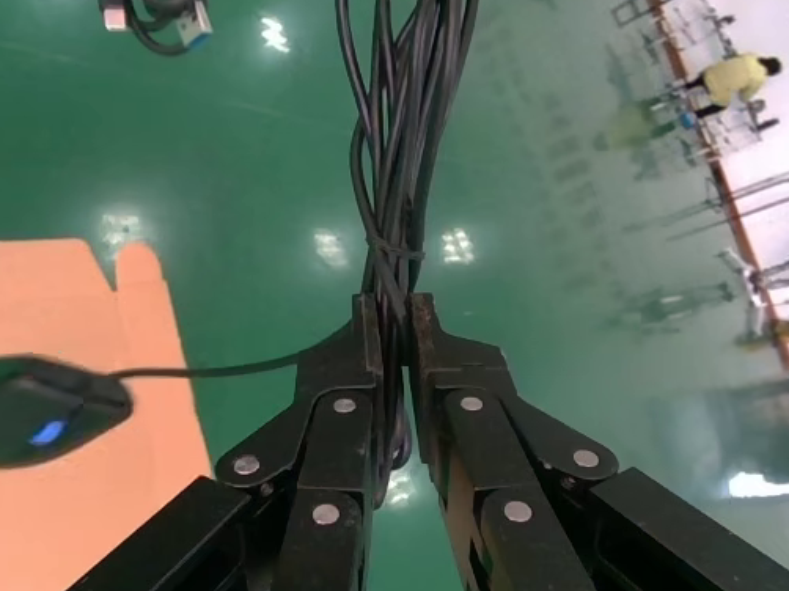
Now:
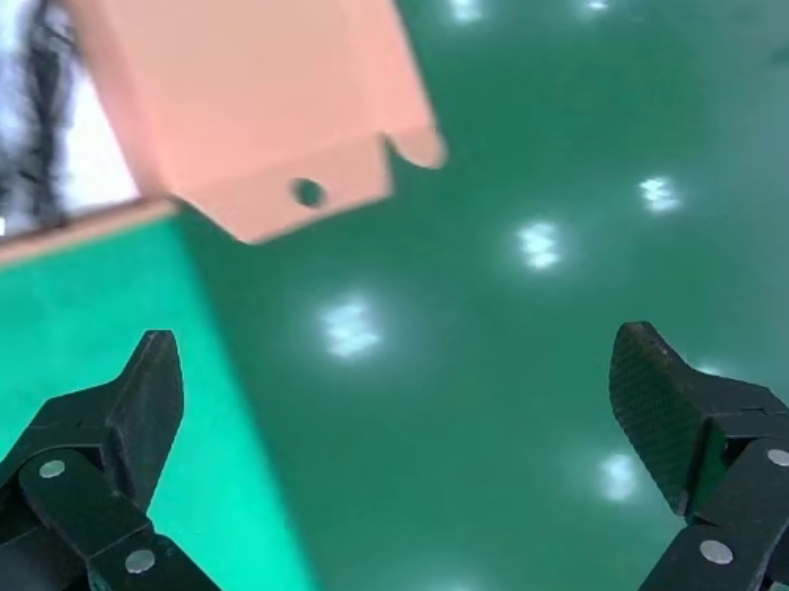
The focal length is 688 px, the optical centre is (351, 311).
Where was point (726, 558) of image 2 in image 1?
on the gripper
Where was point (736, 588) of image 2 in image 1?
on the gripper
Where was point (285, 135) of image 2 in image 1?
[78, 558]
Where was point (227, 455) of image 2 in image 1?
out of view
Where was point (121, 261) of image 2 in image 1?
out of view
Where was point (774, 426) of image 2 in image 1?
on the gripper
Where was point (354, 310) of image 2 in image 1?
out of view
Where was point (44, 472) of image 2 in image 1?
on the gripper
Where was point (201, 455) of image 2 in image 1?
out of view
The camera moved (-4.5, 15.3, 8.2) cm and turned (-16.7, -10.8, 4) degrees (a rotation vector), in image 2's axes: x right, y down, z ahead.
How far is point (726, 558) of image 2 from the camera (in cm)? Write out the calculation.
Match in image 1: it moves with the camera, so can't triangulate
Estimated depth ~ 8.0 cm
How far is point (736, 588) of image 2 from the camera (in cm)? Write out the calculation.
Match in image 1: it moves with the camera, so can't triangulate
Estimated depth ~ 7.6 cm
